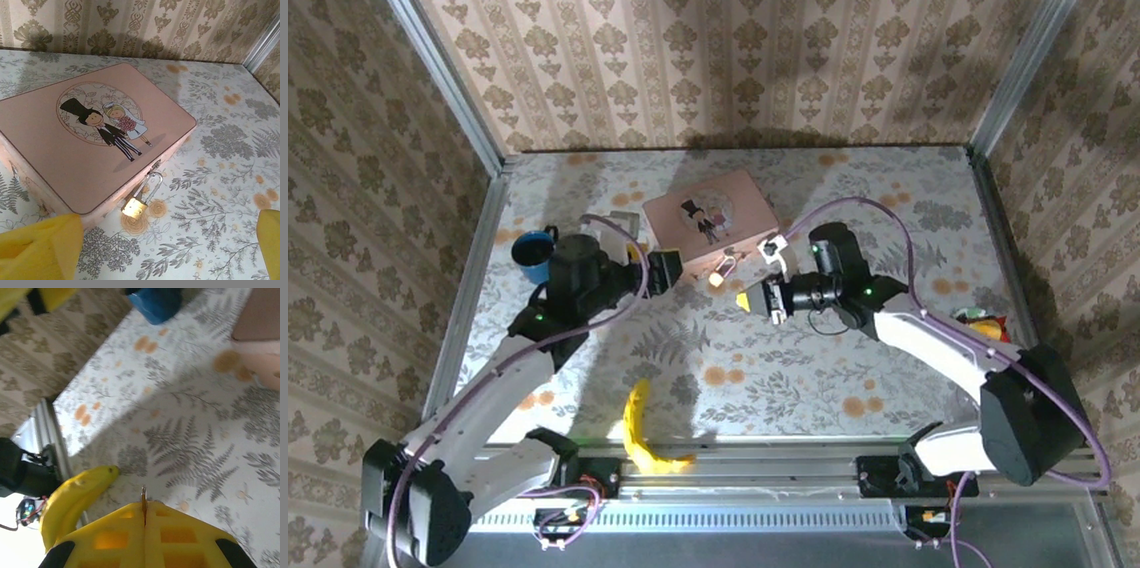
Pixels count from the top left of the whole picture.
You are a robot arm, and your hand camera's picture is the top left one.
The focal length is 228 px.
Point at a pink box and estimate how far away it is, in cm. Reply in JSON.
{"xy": [64, 146], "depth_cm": 26.2}
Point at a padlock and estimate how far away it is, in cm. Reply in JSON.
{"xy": [135, 206], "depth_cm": 31.6}
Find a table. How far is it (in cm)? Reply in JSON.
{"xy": [239, 176], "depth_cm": 46.6}
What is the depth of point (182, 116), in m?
0.373
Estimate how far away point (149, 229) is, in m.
0.327
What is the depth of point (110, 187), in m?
0.252
